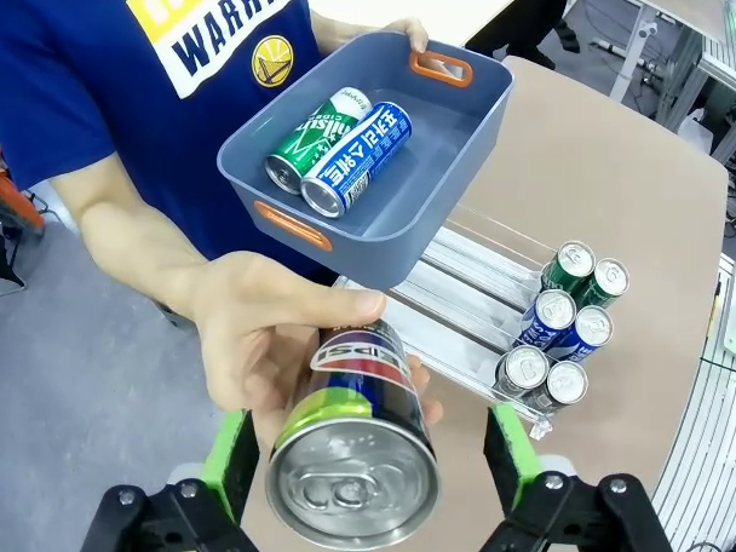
Of the dark Pepsi can at (352, 452) and the green can at (311, 137), the one nearer the lens is the dark Pepsi can.
Between pixel (214, 501) and the blue-and-white can at (361, 155), the one that lies farther from the camera is the blue-and-white can at (361, 155).
Seen from the camera, of pixel (660, 44) and pixel (111, 216) the further one is pixel (660, 44).
Of pixel (607, 417) and pixel (245, 435), the more distant from the viewpoint is pixel (607, 417).
From the viewpoint of this photo, pixel (423, 545) is 50.3 cm away.
